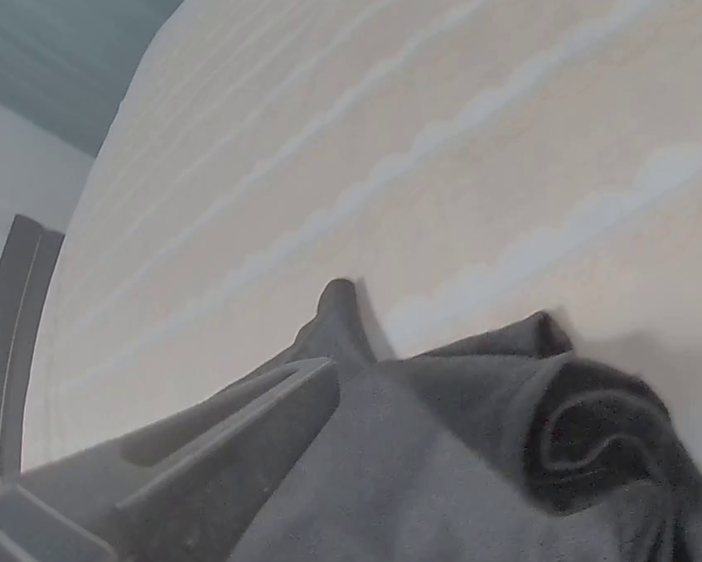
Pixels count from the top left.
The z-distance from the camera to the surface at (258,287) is 27.0 cm.
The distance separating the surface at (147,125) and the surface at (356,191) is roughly 61.2 cm.
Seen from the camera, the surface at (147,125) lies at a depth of 69.4 cm.
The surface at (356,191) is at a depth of 22.5 cm.
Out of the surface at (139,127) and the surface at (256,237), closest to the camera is the surface at (256,237).
